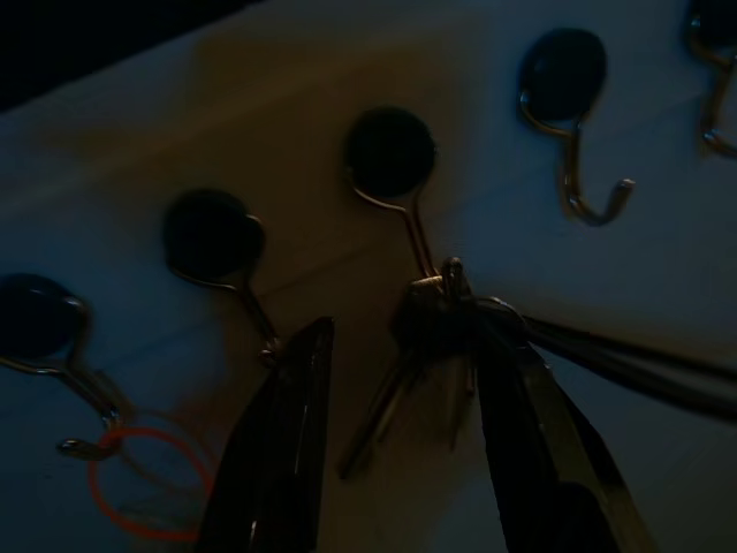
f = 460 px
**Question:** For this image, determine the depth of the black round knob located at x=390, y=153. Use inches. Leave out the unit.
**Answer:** 3.9

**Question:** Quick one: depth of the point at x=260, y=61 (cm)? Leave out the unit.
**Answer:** 9.0

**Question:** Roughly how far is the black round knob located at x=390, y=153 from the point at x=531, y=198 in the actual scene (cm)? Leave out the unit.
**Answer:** 3.8

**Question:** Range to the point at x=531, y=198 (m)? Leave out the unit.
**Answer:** 0.112

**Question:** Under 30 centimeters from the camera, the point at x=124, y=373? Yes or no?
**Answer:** Yes.

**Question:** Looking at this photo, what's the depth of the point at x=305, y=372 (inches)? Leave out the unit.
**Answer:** 3.4

